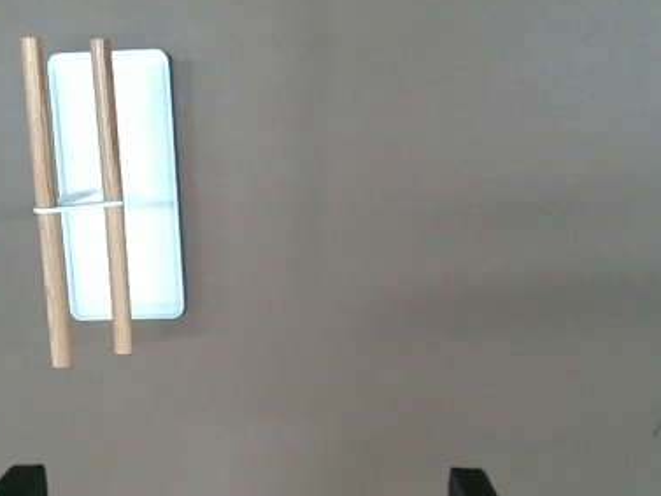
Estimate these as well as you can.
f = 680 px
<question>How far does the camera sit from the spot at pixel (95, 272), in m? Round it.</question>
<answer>0.61 m.</answer>
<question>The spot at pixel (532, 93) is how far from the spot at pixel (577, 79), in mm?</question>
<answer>41 mm.</answer>
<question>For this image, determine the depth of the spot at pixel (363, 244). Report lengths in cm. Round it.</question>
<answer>62 cm.</answer>
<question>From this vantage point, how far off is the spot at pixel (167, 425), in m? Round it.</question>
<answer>0.65 m.</answer>
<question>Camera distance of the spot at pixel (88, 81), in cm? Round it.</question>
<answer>58 cm.</answer>
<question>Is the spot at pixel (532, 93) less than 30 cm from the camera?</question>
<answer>No.</answer>
